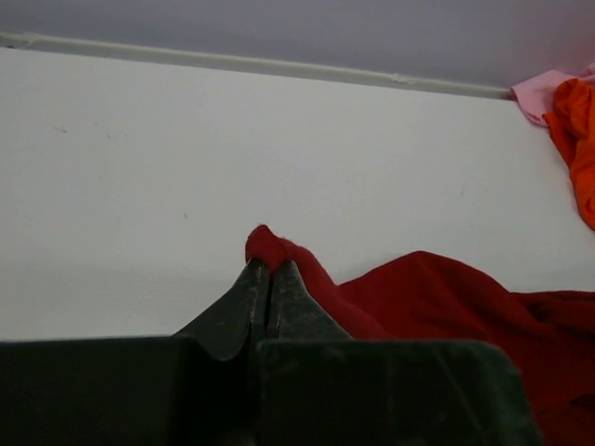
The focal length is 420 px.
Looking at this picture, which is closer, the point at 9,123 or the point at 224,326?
the point at 224,326

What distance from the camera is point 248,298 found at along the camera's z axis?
103mm

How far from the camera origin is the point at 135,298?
1.351ft

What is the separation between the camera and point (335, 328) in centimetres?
8.4

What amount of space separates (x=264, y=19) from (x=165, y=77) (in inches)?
6.25

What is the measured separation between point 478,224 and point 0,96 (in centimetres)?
62.2

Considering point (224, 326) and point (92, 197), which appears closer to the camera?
point (224, 326)

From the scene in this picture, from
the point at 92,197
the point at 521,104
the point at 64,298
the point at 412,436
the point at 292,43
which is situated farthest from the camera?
the point at 521,104

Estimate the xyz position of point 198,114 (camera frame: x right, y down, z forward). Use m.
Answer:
(-0.130, -0.142, 0.543)

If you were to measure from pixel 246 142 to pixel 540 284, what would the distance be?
1.347 feet

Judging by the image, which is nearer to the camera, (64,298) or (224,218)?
(64,298)

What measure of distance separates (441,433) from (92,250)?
1.494 feet

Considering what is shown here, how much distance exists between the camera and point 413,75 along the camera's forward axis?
0.675 metres

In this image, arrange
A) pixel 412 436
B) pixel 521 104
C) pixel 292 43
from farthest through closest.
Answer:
pixel 521 104 > pixel 292 43 > pixel 412 436

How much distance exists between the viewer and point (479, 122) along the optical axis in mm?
644

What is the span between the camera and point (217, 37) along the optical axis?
592 millimetres

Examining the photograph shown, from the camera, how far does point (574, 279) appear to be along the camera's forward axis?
1.741 ft

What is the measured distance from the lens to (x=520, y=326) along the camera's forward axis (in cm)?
42.0

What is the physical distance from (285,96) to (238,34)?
0.372ft

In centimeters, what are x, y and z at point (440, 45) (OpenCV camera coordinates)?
(21.8, -27.1, 62.7)

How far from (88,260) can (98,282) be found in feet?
0.090

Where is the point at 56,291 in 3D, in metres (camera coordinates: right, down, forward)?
(-0.235, 0.067, 0.400)

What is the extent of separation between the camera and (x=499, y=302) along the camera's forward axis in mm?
427
